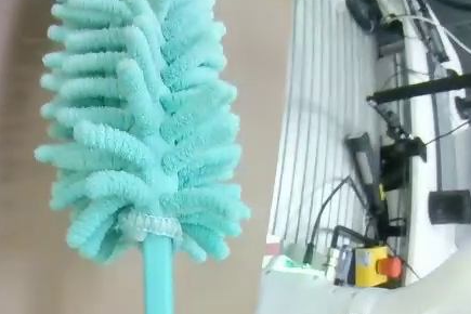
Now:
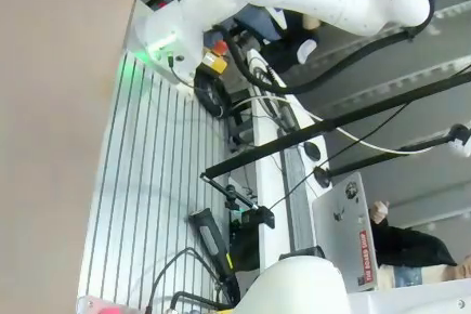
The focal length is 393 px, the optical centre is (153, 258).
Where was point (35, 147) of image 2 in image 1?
hidden
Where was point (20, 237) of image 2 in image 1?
hidden
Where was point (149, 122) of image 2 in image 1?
[306, 31]
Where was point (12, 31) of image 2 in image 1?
out of view
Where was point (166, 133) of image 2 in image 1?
[322, 44]
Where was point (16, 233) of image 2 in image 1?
hidden
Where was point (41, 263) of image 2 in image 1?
hidden
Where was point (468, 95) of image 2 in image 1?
out of view
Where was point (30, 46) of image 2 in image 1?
out of view
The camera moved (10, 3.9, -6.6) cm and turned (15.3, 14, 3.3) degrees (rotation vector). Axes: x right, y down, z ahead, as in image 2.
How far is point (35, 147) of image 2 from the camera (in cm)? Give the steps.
Same point in image 1: hidden, so can't triangulate
Depth by eye ~ 42.4 cm
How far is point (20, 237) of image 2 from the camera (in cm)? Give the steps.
Same point in image 1: hidden, so can't triangulate
Depth by eye ~ 39.5 cm
